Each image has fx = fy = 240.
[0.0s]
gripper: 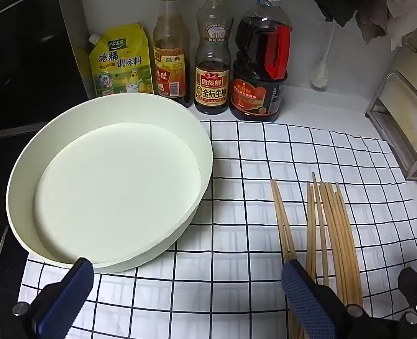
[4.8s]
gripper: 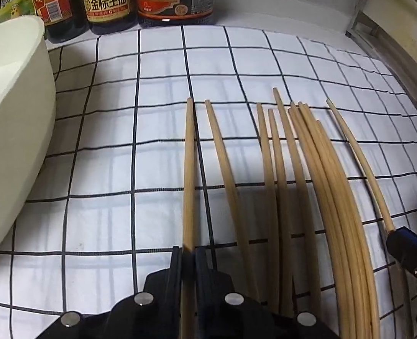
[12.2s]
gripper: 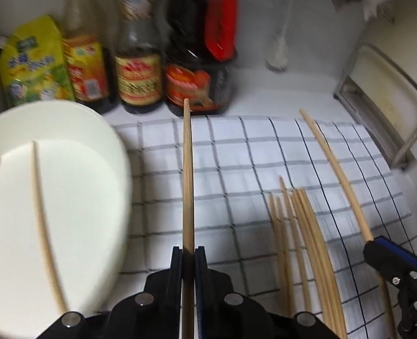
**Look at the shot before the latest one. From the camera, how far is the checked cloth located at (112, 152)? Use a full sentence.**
The distance from the camera to the checked cloth located at (112, 152) is 0.159 m.

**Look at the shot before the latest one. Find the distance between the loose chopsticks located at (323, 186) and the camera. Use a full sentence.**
The image puts the loose chopsticks located at (323, 186) at a depth of 0.162 m.

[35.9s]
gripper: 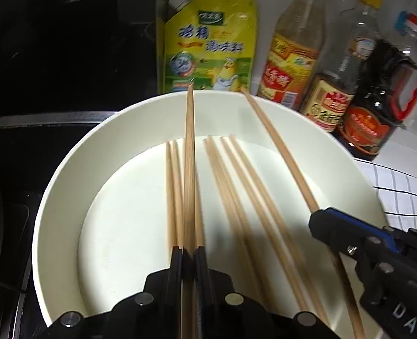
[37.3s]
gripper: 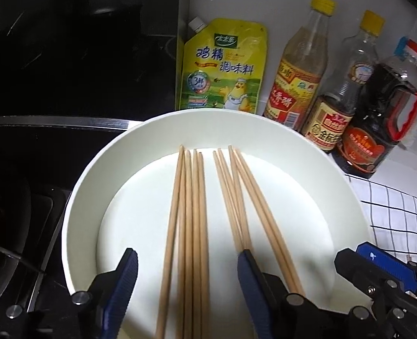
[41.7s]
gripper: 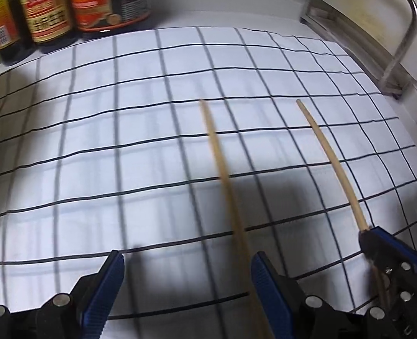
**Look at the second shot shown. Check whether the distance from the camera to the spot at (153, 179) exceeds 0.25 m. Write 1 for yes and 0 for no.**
0

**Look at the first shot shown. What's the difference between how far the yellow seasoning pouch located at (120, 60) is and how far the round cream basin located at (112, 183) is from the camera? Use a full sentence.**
Relative to the camera, the yellow seasoning pouch located at (120, 60) is deeper than the round cream basin located at (112, 183) by 0.098 m.

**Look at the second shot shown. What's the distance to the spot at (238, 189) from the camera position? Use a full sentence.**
The spot at (238, 189) sits 0.155 m from the camera.

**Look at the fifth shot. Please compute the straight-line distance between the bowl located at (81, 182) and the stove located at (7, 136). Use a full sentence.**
The bowl located at (81, 182) and the stove located at (7, 136) sit about 0.312 m from each other.

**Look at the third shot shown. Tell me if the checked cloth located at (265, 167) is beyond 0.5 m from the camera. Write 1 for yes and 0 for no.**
0

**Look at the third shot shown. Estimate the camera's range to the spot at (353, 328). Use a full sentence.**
The image puts the spot at (353, 328) at a depth of 0.184 m.

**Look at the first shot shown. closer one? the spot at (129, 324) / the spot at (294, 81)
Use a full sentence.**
Comparing the spot at (129, 324) with the spot at (294, 81), the nearer to the camera is the spot at (129, 324).

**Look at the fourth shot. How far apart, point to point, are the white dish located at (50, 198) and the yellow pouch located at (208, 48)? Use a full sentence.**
The direct distance between the white dish located at (50, 198) and the yellow pouch located at (208, 48) works out to 0.268 m.

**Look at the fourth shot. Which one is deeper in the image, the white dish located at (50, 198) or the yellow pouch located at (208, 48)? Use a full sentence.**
Of the yellow pouch located at (208, 48) and the white dish located at (50, 198), the camera is farther from the yellow pouch.

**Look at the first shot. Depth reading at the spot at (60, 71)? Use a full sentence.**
The distance between the lens and the spot at (60, 71) is 0.350 m.

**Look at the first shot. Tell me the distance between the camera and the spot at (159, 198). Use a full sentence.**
The spot at (159, 198) sits 0.301 m from the camera.

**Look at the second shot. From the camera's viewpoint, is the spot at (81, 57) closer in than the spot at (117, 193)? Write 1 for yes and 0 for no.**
0

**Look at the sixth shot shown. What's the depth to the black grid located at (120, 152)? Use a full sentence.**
The image puts the black grid located at (120, 152) at a depth of 0.161 m.

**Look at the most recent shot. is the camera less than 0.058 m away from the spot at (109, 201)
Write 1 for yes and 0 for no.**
0

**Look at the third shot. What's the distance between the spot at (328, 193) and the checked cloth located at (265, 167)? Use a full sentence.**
A string stretched from the spot at (328, 193) to the checked cloth located at (265, 167) would measure 0.098 m.

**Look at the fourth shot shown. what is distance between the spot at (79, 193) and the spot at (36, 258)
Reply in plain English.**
Straight-line distance, the spot at (79, 193) to the spot at (36, 258): 0.077 m.

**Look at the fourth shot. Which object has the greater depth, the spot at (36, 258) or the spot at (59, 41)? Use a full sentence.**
Of the pair the spot at (36, 258) and the spot at (59, 41), the one farther out is the spot at (59, 41).

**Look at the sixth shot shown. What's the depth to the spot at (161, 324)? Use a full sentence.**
Measured from the camera, the spot at (161, 324) is 0.106 m away.

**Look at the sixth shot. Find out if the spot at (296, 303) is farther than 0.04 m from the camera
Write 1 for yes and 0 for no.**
1

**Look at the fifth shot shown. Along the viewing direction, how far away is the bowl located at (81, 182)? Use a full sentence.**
Measured from the camera, the bowl located at (81, 182) is 0.184 m away.

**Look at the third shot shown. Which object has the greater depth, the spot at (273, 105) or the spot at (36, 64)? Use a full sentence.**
Measured from the camera, the farther of the spot at (273, 105) and the spot at (36, 64) is the spot at (273, 105).

